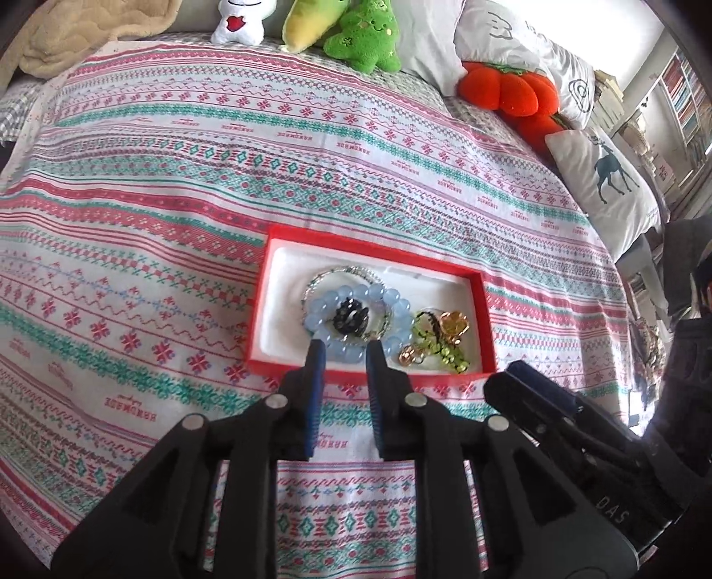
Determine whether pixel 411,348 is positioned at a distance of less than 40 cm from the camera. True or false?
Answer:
true
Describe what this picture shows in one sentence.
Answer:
A black two-fingered gripper is held over a bed with a patterned cover, where a shallow box holds beaded jewelry, with plush toys and pillows in the background.
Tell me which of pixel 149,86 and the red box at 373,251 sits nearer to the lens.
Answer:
the red box at 373,251
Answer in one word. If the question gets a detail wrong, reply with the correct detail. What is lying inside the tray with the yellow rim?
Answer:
Red
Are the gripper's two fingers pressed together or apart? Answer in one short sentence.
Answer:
The gripper's two fingers are apart.
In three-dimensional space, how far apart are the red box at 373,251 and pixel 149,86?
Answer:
39.1 cm
